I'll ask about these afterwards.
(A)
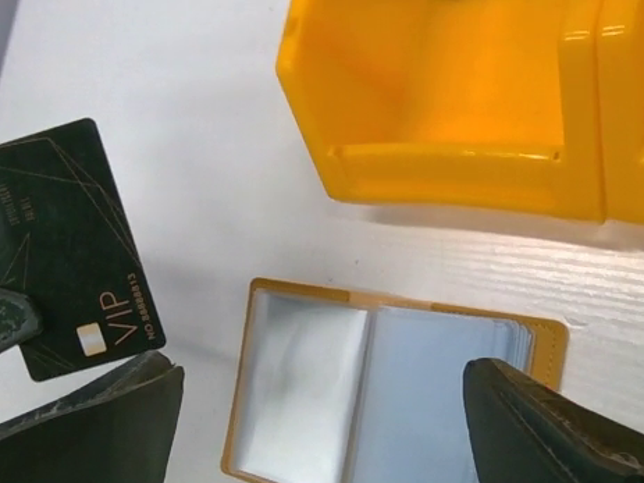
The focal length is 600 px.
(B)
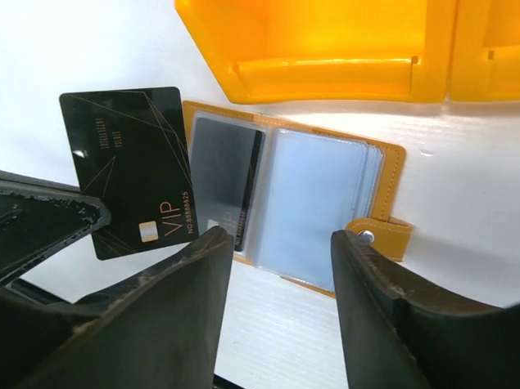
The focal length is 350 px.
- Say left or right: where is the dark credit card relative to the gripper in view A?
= left
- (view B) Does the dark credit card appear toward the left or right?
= left
